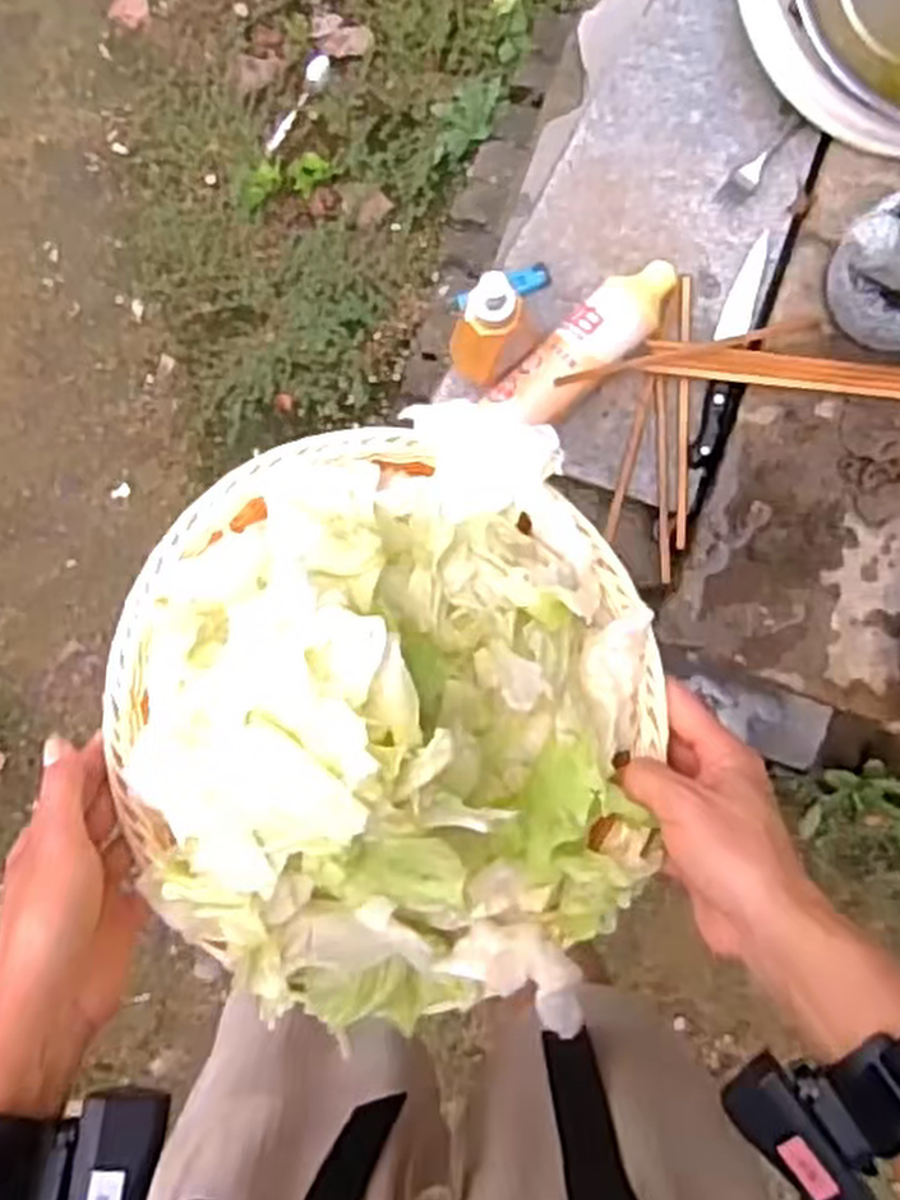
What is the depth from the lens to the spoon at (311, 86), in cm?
150.2
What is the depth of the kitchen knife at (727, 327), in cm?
86.4
